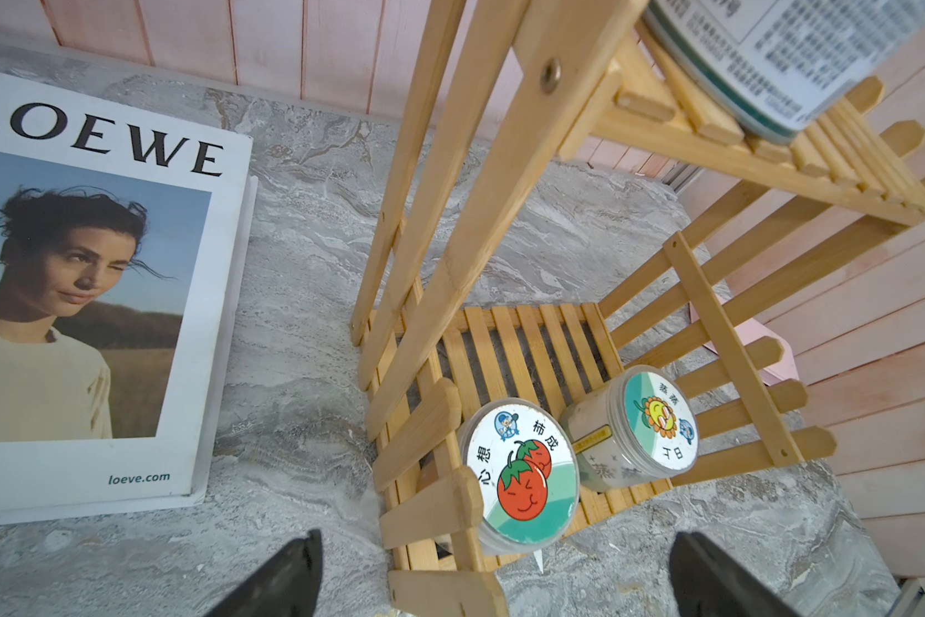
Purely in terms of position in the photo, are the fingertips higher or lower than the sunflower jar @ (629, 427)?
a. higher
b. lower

b. lower

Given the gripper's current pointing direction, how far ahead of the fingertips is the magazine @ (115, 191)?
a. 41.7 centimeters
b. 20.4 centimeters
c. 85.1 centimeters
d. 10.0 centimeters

b. 20.4 centimeters

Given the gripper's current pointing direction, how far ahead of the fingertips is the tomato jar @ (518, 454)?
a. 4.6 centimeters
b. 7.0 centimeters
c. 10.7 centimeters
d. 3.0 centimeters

c. 10.7 centimeters

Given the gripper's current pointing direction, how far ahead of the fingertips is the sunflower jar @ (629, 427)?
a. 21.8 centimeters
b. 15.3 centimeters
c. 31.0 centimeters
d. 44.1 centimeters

b. 15.3 centimeters

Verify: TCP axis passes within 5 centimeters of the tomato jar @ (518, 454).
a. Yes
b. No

b. No

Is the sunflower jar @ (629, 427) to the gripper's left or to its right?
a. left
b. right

b. right

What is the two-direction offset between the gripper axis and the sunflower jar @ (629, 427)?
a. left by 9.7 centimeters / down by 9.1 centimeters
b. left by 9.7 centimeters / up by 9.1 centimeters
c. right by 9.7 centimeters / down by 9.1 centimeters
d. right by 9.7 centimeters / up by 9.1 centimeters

c. right by 9.7 centimeters / down by 9.1 centimeters

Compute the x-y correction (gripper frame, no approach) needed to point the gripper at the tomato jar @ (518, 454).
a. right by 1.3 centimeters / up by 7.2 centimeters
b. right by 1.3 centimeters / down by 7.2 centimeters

b. right by 1.3 centimeters / down by 7.2 centimeters

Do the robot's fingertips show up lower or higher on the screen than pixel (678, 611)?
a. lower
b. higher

b. higher

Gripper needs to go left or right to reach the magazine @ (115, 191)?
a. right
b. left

b. left

